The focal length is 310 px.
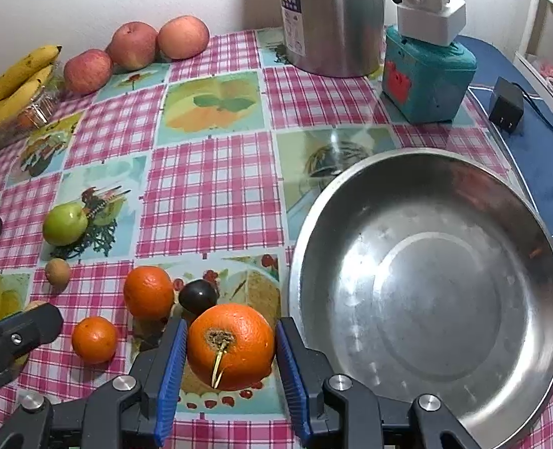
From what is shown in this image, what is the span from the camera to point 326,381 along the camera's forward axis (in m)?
0.078

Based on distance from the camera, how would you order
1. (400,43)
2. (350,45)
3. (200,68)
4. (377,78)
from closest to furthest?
(400,43), (350,45), (377,78), (200,68)

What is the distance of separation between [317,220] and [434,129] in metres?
0.191

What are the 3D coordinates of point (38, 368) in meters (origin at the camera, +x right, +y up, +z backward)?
(-0.202, -0.124, -0.182)

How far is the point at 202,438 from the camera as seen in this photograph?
0.161 meters

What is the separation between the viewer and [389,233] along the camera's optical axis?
0.228m

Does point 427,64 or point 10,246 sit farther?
point 10,246

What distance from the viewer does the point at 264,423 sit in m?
0.166

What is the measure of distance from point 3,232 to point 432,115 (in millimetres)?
505

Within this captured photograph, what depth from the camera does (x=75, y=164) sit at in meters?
0.294

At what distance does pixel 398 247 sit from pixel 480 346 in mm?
103

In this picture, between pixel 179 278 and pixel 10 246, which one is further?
pixel 10 246

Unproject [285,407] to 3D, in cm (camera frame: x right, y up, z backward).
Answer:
(0.9, -11.7, -17.1)

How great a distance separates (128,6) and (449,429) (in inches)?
21.72

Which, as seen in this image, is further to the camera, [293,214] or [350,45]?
[350,45]

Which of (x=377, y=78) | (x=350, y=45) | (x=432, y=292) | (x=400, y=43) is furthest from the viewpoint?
(x=377, y=78)

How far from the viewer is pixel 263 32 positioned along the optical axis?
1.323ft

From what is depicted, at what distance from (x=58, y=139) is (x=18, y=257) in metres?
0.175

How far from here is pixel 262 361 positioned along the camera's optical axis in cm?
10.7

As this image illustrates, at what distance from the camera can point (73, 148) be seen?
309mm

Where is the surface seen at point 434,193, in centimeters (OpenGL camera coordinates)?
(13.5, 2.8, -23.4)

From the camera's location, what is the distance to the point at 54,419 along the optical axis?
0.051m

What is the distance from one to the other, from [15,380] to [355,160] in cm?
37.6
